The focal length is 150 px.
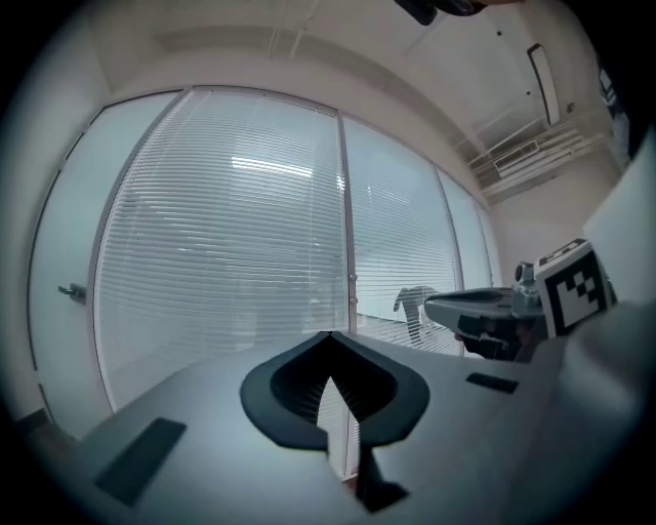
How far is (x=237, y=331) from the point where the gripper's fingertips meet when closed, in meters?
0.484

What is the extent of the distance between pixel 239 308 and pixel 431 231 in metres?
1.178

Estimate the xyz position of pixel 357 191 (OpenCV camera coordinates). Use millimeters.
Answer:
(145, -358, 752)

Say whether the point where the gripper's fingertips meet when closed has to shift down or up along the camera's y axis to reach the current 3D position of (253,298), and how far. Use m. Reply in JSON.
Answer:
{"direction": "down", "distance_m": 0.076}

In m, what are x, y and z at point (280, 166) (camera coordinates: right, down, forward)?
(-0.218, -0.420, 0.614)

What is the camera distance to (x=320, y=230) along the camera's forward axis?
2.068 feet

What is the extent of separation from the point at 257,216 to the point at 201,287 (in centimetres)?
31.8

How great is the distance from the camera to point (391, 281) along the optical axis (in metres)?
0.720

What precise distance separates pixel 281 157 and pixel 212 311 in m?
0.694

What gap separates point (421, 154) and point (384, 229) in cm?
117.6

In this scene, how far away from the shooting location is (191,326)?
0.379 metres

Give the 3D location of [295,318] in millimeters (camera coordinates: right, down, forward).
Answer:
(-118, 206, 523)

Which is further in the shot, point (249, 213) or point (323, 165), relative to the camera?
point (323, 165)

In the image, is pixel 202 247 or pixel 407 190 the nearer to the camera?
pixel 202 247

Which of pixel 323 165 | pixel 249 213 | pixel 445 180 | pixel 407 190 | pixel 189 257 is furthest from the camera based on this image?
pixel 445 180

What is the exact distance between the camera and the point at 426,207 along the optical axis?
3.275 feet

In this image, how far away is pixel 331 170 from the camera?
72.0cm

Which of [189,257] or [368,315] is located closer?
[189,257]

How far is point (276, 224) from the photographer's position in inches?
22.16

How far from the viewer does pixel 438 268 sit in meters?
0.906

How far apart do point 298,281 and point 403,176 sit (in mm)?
1017

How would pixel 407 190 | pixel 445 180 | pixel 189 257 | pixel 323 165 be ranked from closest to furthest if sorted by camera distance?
pixel 189 257 → pixel 323 165 → pixel 407 190 → pixel 445 180

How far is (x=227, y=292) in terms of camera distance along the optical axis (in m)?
0.450

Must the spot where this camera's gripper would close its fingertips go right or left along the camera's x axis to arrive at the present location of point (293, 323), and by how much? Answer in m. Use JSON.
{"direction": "left", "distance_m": 0.133}

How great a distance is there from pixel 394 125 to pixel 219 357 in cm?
206.0

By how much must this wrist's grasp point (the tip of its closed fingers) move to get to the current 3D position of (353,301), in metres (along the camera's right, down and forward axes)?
(0.089, 0.115, 0.499)

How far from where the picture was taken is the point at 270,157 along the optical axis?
0.602m
